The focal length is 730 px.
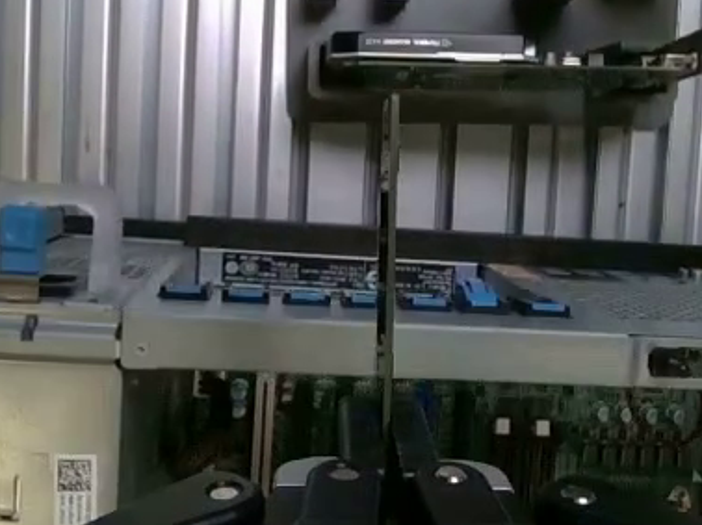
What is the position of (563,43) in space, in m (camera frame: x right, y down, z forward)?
(0.112, -0.116, 0.383)

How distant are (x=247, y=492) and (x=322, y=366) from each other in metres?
0.121

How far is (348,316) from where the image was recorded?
0.772ft

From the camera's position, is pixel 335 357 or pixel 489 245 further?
pixel 489 245

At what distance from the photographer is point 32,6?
1.168 feet

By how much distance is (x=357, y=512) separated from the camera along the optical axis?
0.327 ft

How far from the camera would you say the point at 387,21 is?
0.370m

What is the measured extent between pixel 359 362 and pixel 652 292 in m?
0.166

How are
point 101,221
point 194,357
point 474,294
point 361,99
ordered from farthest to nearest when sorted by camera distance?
point 361,99, point 474,294, point 101,221, point 194,357

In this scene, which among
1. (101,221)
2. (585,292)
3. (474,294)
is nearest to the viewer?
(101,221)

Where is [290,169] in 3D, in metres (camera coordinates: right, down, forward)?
(-0.032, -0.049, 0.383)

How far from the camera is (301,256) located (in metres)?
0.375

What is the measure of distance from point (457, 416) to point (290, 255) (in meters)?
0.121

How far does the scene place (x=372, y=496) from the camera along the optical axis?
10.5 cm

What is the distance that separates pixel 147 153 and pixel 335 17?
0.119m

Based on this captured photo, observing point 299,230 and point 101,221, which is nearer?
point 101,221

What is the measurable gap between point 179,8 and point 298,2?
61mm

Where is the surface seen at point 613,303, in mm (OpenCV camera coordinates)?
(101, 15, 288)

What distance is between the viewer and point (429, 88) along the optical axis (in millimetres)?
347

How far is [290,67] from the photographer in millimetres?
372

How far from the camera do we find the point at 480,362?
0.754 feet

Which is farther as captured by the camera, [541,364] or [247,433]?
[247,433]

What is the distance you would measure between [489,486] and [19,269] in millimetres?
167
